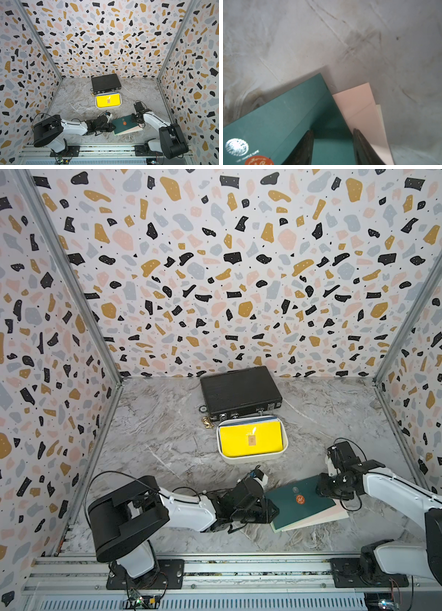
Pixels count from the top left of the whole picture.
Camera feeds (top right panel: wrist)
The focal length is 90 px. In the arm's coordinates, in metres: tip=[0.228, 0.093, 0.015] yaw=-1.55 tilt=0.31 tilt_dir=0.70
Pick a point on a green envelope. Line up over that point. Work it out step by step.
Green envelope: at (288, 121)
Where the gripper would land: (333, 134)
Offset right in the picture ≈ -0.045 m
Offset up in the picture ≈ 0.012 m
Picture right, in the arm's axes = (cos(yaw), sin(yaw)) = (cos(-1.55), sin(-1.55)) = (0.021, -1.000)
Picture up, in the arm's axes = (-sin(yaw), cos(yaw)) = (1.000, 0.021)
Move = offset right · picture right + offset up · picture up = -0.045 · (0.021, -1.000) + 0.012 · (1.000, 0.021) = (0.011, 0.045) m
New position = tip + move = (0.228, 0.093) + (0.011, 0.045) = (0.239, 0.138) m
Distance to move = √(0.011² + 0.045²) = 0.046 m
Lined up already (within 0.02 m)? 0.046 ≥ 0.02, so no
